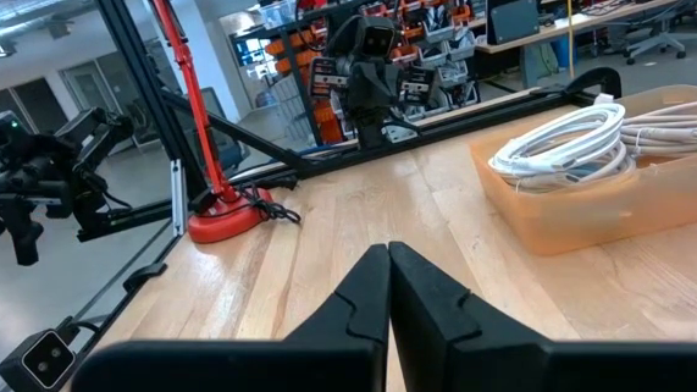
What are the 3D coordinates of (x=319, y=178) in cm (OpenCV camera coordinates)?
(-5.6, -3.3, 75.3)

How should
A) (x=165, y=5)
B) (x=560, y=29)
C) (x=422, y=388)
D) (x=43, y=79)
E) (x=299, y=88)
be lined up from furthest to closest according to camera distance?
1. (x=43, y=79)
2. (x=299, y=88)
3. (x=560, y=29)
4. (x=165, y=5)
5. (x=422, y=388)

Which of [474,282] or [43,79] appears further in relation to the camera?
[43,79]

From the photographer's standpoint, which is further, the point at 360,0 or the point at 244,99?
the point at 244,99

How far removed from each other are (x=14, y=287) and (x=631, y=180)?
3.969m

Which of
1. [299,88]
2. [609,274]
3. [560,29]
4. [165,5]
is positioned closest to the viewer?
[609,274]

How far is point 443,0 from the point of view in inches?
98.12

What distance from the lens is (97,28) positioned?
4625 mm

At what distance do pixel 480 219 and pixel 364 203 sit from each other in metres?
0.184

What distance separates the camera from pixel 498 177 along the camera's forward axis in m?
0.396

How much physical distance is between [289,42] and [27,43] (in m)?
3.659

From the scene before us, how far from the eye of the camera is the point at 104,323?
0.486 m

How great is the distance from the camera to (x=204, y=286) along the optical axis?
0.496 meters

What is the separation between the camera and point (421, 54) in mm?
2522

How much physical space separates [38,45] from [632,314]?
6.019 m

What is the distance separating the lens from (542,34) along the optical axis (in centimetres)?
236.7

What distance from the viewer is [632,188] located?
1.072ft

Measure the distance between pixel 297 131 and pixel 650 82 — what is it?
2.747 meters

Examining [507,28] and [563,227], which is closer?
[563,227]

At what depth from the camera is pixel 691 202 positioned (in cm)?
33.2

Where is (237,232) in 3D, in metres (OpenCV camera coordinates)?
(-0.175, 0.057, 0.622)

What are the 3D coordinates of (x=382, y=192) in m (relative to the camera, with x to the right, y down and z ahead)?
(0.052, -0.006, 0.602)

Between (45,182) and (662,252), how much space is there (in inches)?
35.73
